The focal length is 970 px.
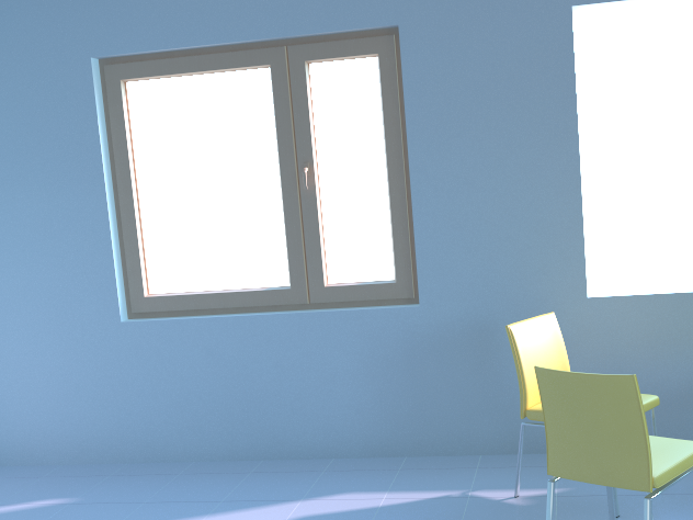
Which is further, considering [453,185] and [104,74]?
[104,74]

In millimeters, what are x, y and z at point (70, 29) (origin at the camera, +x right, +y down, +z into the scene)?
(-1296, -1085, 4689)

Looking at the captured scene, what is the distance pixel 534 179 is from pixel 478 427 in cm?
116

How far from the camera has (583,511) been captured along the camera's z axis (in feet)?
11.9

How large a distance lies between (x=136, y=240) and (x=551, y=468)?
2.52 m

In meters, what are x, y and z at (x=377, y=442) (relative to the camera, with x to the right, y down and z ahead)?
(0.15, 0.86, 4.57)

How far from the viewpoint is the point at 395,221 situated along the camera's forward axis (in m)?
4.49

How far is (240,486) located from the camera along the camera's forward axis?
4328mm

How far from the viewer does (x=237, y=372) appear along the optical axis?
4.69 m

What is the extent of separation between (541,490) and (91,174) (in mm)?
2563

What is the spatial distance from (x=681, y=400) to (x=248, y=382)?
2007 mm

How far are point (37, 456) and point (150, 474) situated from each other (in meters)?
0.71

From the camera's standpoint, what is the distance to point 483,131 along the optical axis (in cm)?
431

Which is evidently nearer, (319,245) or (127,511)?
(127,511)

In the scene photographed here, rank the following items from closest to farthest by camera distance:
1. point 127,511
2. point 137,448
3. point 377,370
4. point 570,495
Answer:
point 570,495 → point 127,511 → point 377,370 → point 137,448

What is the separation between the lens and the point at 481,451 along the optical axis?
4.46 metres

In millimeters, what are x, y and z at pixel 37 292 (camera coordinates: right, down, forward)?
(-1521, 162, 4875)

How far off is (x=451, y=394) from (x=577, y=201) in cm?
105

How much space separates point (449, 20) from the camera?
4295 millimetres

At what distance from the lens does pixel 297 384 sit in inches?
182

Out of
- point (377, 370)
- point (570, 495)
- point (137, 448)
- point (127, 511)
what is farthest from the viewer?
point (137, 448)

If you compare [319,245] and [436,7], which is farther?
[319,245]

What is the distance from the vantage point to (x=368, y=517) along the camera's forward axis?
3.79m
